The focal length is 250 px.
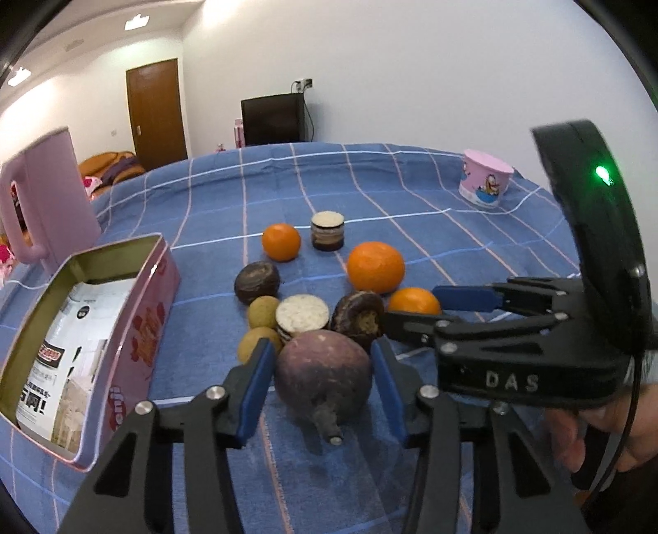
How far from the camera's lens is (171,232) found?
0.285m

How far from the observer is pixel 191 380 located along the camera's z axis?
0.454ft

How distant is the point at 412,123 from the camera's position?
101.6 centimetres

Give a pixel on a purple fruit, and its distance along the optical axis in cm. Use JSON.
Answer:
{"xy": [323, 375], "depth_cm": 10.1}

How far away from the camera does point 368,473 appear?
9.9cm

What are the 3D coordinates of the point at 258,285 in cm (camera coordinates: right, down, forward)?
(-4.6, 0.3, 17.9)

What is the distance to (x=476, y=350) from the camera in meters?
0.078

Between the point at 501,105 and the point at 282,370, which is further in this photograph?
the point at 501,105

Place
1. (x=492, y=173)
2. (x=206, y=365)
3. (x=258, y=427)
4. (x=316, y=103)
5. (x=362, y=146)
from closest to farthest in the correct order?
(x=258, y=427), (x=206, y=365), (x=492, y=173), (x=362, y=146), (x=316, y=103)

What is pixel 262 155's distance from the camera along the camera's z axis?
1.231 ft

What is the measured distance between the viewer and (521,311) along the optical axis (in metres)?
0.126

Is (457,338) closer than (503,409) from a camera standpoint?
No

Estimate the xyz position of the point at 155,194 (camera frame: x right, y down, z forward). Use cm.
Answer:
(-28.4, -14.8, 34.0)

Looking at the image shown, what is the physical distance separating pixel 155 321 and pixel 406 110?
1335 mm

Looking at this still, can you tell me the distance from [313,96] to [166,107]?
3.197 metres

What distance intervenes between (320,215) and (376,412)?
0.621ft

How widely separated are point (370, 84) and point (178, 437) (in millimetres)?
1524

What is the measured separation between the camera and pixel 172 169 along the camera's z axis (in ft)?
1.150
